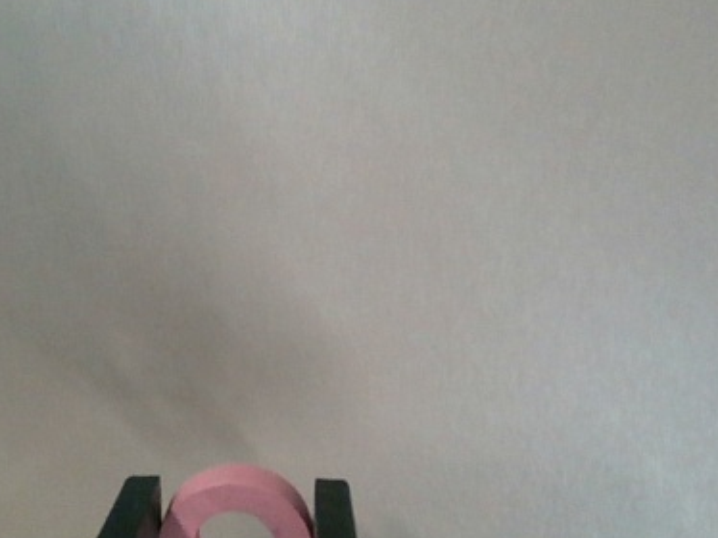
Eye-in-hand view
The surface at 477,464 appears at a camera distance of 21.6 cm.
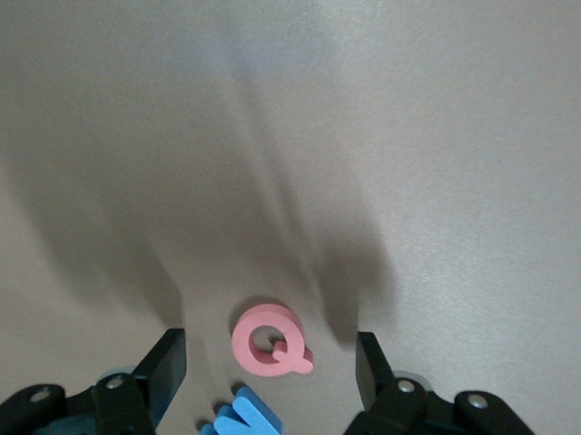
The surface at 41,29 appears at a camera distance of 14.4 cm.
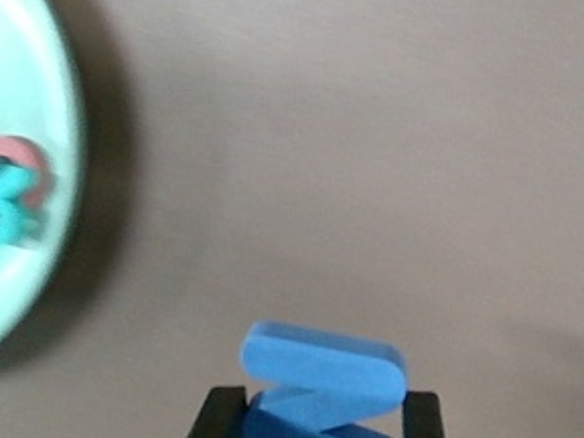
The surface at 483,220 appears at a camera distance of 26.3 cm.
